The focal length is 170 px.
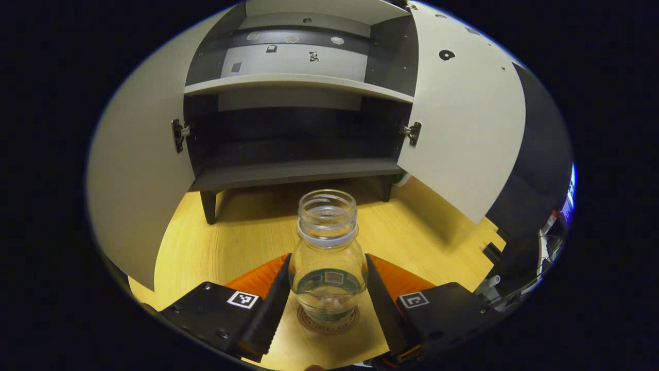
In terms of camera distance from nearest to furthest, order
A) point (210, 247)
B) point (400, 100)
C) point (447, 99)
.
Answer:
point (447, 99) → point (210, 247) → point (400, 100)

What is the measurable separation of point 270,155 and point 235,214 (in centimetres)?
17.1

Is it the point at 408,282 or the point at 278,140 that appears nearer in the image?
the point at 408,282

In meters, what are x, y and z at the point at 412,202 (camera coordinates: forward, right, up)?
(0.419, 0.232, -0.046)

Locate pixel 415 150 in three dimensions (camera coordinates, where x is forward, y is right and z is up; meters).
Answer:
(0.289, 0.173, 0.087)

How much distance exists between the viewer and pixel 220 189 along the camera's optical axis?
23.1 cm

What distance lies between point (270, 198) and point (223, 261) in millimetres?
210

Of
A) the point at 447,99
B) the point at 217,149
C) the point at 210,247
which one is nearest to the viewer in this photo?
the point at 447,99

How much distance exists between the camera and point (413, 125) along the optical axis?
11.11 inches

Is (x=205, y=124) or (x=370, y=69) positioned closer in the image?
(x=205, y=124)

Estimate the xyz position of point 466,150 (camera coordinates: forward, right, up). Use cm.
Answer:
(19.1, 22.2, 7.0)

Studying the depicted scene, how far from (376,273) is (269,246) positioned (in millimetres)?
226

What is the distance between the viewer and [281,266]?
120mm

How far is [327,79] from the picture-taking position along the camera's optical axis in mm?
207

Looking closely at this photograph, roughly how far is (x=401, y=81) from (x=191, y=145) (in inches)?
19.36

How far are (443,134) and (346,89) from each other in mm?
214

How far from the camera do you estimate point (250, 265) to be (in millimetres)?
232

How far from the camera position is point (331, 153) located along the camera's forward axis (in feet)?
1.19

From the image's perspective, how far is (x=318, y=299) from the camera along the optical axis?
3.98 inches

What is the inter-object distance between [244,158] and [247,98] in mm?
258

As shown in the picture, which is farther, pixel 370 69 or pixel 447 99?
pixel 370 69

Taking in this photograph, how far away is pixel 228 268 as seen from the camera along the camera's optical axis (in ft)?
0.70

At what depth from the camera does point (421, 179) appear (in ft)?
0.94
